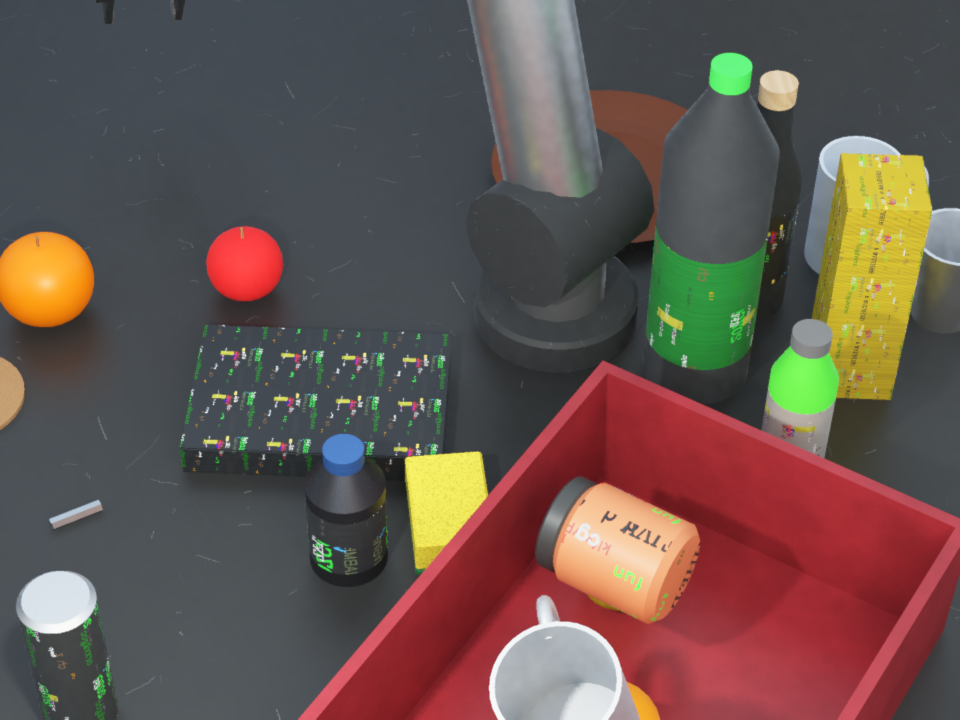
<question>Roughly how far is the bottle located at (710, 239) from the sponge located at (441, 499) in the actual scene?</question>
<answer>~0.29 m</answer>
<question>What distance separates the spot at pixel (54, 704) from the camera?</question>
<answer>It's roughly 1.38 m from the lens.</answer>
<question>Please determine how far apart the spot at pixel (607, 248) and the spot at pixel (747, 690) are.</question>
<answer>Straight line: 0.38 m.</answer>
